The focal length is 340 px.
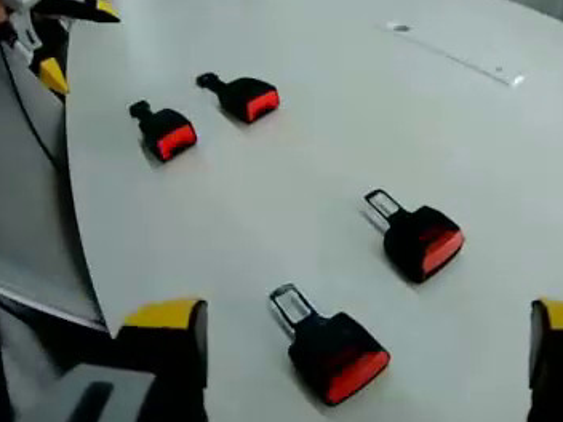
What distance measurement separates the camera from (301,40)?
58.2 centimetres

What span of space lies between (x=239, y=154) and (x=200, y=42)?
359 mm

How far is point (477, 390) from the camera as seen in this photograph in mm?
196

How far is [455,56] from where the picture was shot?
542 mm

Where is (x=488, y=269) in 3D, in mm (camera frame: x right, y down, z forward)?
(180, 59, 260)

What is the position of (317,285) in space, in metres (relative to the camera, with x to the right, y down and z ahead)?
(0.027, 0.060, 0.269)

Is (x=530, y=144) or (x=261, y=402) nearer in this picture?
(x=261, y=402)

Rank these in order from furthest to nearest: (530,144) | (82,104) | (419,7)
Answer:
(419,7) → (82,104) → (530,144)

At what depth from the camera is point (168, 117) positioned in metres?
0.377

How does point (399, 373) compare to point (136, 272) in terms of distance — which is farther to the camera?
point (136, 272)

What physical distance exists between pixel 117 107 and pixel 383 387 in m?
0.483

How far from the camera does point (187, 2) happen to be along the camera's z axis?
2.643 ft

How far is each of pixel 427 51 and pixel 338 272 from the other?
1.662 feet

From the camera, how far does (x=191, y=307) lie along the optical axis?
0.084m

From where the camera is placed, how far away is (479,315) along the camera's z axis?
0.234 meters

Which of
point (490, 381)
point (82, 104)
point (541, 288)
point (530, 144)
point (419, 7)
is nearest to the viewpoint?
point (490, 381)

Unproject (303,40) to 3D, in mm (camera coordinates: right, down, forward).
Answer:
(32, -319, 582)

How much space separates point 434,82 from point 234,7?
1.842 ft

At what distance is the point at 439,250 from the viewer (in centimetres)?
24.7

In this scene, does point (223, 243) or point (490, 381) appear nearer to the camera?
point (490, 381)

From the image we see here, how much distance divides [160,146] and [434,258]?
0.296 m

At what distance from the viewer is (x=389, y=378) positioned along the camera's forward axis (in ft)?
0.705

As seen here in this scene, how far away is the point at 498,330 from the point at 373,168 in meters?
0.208
